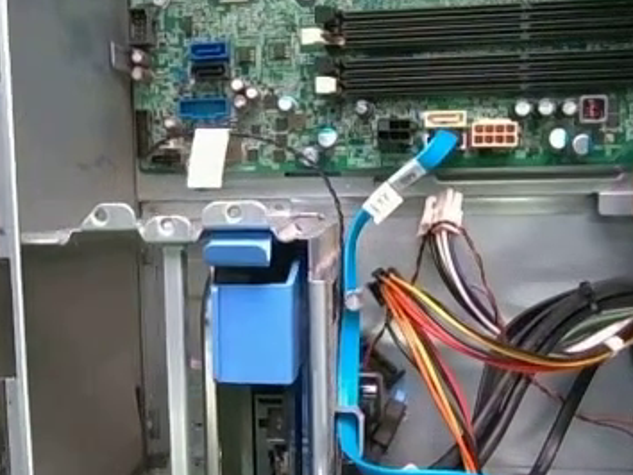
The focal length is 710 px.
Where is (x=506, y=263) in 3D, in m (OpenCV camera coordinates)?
(0.085, 0.012, 0.324)

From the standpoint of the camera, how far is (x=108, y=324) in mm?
299

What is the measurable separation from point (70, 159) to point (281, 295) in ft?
0.422

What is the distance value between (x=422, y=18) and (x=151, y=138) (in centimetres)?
13.1

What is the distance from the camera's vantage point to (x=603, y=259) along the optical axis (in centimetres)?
32.0

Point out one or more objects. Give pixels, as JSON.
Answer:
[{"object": "flat blue data cable", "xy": [349, 358]}]

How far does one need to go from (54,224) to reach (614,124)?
9.04 inches

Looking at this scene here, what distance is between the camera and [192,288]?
0.642 ft

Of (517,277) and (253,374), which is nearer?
(253,374)

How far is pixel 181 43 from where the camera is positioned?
12.57 inches

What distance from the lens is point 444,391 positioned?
0.862 ft

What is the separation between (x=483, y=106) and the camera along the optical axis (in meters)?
0.308

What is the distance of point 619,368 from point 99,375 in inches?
9.07

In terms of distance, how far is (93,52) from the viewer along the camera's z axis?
11.29 inches

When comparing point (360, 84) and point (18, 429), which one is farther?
point (360, 84)

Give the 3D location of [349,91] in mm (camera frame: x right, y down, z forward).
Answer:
(14, -62, 308)

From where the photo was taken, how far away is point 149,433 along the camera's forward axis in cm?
34.4

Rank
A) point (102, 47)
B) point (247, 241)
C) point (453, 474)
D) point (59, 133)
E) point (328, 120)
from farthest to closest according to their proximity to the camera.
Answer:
point (328, 120) > point (102, 47) > point (59, 133) > point (453, 474) > point (247, 241)
